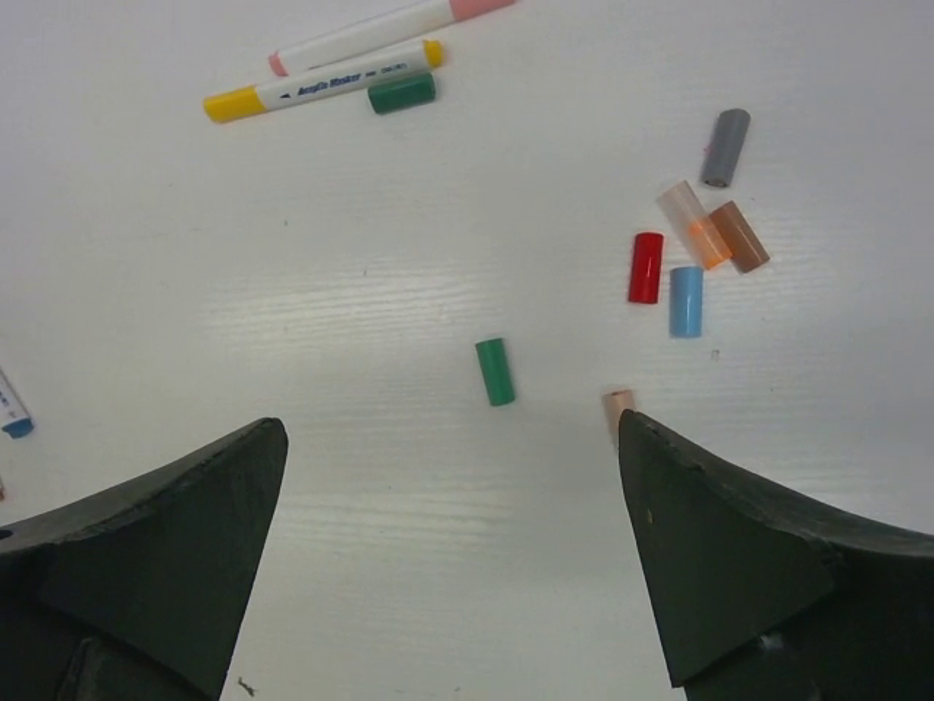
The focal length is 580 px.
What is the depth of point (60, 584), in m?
0.07
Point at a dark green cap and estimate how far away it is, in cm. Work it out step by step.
Pixel: (413, 91)
Endpoints: (371, 101), (435, 85)
Size in pixels = sqrt((435 - 371)**2 + (101 - 85)**2) = 66 px
True size ~ 3.1 cm
Depth = focal length * true size / size in pixels = 580 * 3.1 / 66 = 27.2 cm
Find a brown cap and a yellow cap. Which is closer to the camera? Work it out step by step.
Brown cap: at (750, 256), depth ~ 24.1 cm
Yellow cap: at (241, 102), depth ~ 28.2 cm
Comparison: 24.1 < 28.2
Answer: brown cap
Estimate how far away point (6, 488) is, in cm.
32.4
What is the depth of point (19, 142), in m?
0.31
